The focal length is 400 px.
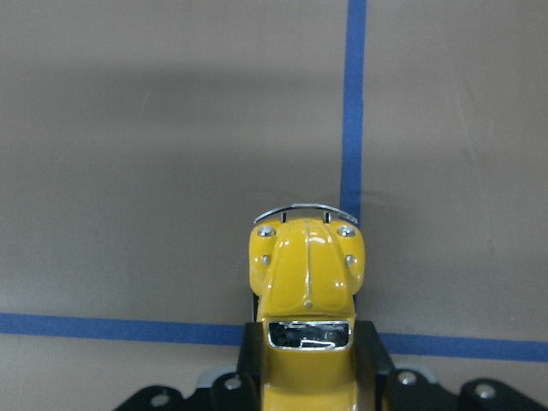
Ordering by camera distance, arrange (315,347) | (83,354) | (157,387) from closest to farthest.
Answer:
(157,387)
(315,347)
(83,354)

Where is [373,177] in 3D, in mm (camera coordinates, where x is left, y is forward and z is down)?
(-51, 207, -15)

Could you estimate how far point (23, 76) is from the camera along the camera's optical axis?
0.688 ft

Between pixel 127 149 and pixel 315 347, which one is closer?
pixel 315 347

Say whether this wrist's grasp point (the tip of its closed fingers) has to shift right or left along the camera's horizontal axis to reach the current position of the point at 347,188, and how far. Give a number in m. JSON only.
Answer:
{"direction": "right", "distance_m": 0.024}

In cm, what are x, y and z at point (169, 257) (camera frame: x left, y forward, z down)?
(5.4, 20.2, 2.6)

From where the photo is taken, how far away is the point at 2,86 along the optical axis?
0.686 feet

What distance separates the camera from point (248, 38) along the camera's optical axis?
214mm

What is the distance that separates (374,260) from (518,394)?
0.101m

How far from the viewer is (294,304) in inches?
5.65

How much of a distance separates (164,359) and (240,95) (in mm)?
140

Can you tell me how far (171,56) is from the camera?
212mm

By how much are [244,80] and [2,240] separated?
14.9cm

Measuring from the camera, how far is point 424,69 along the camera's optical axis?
21.3 centimetres

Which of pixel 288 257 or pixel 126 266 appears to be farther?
pixel 126 266

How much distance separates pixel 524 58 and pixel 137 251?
0.230 metres

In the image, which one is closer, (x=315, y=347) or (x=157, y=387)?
(x=157, y=387)

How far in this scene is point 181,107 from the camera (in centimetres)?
21.0

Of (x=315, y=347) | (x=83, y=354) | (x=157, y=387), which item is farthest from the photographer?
(x=83, y=354)

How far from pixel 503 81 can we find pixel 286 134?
121mm

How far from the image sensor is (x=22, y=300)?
19.8cm

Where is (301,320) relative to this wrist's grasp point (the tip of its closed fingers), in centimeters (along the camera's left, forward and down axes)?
(0.3, -1.7, -1.7)

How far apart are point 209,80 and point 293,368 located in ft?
0.490

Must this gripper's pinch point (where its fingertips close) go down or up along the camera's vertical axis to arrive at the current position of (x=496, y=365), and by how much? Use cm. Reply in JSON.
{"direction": "down", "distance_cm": 2.2}

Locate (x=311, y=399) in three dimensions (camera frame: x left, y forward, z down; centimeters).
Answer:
(-1.2, 13.8, 6.7)

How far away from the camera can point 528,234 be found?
8.09 inches

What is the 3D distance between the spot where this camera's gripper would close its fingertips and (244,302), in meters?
0.050
